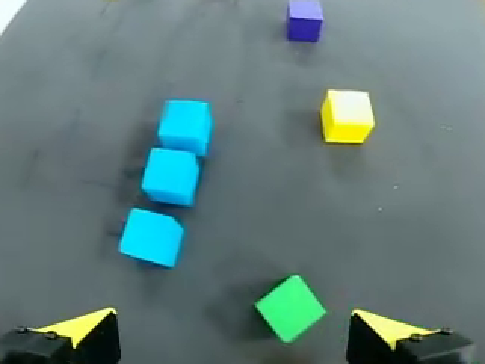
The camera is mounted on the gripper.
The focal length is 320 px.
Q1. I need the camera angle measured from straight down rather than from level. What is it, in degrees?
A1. 21

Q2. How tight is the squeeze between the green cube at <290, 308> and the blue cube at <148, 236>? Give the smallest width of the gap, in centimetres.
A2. 6.0

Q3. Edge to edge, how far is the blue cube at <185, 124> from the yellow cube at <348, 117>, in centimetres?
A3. 8.5

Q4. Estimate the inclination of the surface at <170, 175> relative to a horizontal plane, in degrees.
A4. 1

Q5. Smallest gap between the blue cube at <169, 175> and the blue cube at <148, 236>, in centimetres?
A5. 1.2

